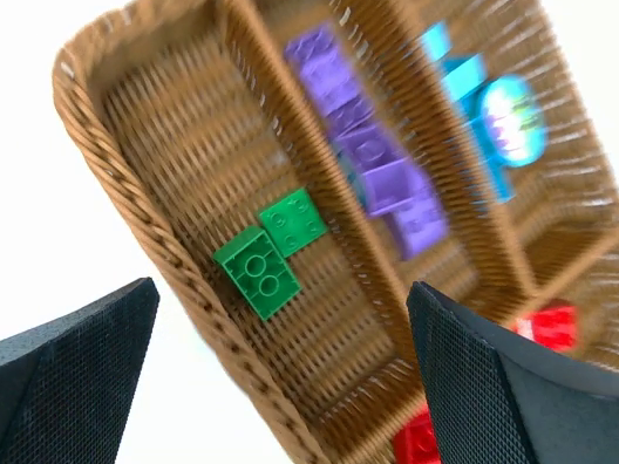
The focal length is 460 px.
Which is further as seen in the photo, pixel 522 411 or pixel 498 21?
pixel 498 21

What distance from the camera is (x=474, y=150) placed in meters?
0.29

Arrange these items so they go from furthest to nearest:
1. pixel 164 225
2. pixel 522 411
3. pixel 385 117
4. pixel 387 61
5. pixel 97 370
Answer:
1. pixel 385 117
2. pixel 387 61
3. pixel 164 225
4. pixel 97 370
5. pixel 522 411

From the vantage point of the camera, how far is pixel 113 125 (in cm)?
25.5

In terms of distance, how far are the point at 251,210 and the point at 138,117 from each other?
3.32 inches

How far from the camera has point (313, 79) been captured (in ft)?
0.92

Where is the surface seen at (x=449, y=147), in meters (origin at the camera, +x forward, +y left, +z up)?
(0.296, -0.090, 0.054)

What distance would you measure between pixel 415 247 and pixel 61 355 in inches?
10.09

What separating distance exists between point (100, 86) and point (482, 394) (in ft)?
0.76

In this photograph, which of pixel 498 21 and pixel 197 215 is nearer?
pixel 197 215

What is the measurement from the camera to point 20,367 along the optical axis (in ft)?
0.26

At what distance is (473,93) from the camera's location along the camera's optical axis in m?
0.32

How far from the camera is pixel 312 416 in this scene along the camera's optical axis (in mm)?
302

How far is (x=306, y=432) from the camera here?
25.0 centimetres

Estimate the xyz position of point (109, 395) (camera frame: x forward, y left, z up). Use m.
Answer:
(0.113, 0.050, -0.041)

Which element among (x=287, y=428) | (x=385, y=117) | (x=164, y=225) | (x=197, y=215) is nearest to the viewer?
(x=164, y=225)

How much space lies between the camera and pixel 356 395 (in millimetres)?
307

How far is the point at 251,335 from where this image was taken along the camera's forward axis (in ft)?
0.94

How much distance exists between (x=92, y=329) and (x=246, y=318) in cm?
18.5

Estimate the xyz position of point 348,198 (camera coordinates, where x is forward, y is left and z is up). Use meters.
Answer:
(0.258, -0.022, 0.019)

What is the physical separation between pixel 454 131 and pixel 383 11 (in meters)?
0.08

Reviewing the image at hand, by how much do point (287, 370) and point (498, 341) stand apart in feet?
0.72

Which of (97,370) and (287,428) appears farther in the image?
(287,428)
